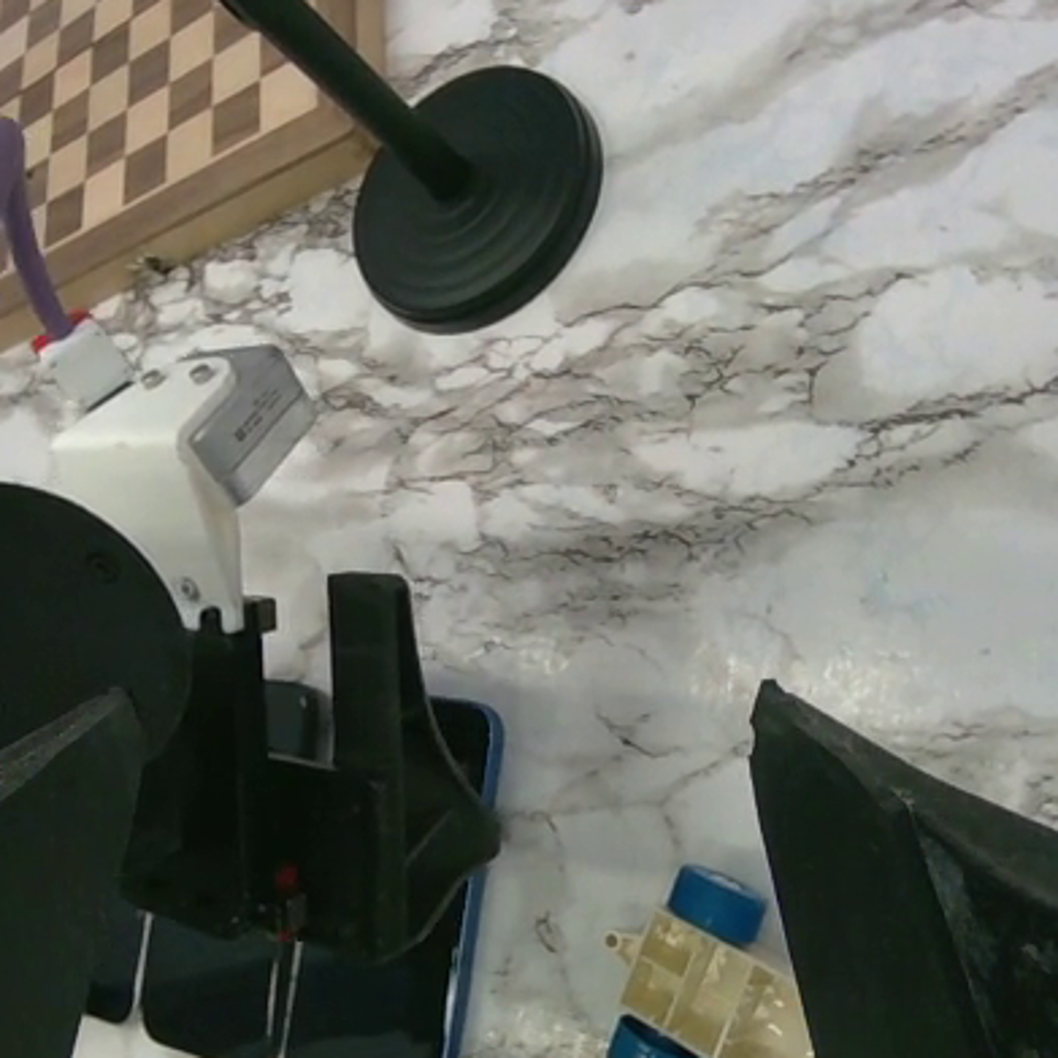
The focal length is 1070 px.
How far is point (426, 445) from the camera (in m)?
0.42
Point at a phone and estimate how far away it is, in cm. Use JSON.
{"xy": [374, 1035], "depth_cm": 36.8}
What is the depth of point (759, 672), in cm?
33.3
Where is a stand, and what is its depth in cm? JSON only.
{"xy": [483, 182], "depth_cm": 41.8}
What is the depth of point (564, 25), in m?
0.44
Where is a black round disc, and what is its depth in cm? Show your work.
Position in the image: (453, 263)
Edge pixels: (388, 309), (568, 93)
Span in the image = √((568 - 388)² + (309 - 93)²) = 281 px
True span ≈ 10.9 cm
Depth = focal length · true span / span in the image = 1070 · 10.9 / 281 = 41.5 cm
